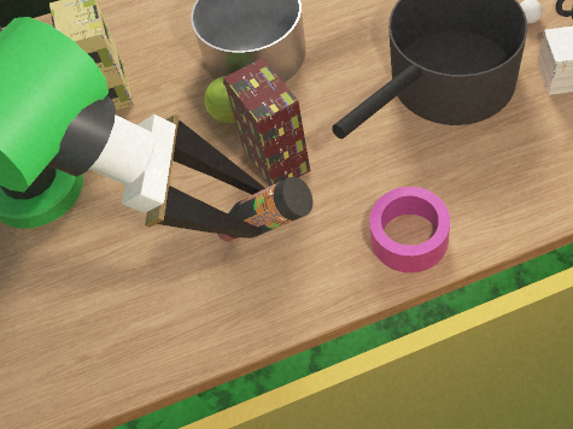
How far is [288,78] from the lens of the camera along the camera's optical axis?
1.274 m

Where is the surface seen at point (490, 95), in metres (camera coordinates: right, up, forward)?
(0.293, 0.170, 1.140)

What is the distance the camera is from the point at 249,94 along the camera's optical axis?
3.463 feet

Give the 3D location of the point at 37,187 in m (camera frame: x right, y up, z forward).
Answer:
(-0.345, 0.039, 1.159)

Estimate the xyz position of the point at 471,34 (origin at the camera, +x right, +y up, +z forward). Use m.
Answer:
(0.298, 0.291, 1.274)

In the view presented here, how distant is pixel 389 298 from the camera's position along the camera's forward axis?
106.0cm

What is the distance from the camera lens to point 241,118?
110.5 cm

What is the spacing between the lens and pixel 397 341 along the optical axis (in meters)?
0.869

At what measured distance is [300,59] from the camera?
1275 millimetres

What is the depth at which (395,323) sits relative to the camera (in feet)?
6.043

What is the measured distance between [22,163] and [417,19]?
75.8cm

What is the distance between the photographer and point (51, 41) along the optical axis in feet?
2.254

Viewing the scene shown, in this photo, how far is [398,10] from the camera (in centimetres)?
118.8
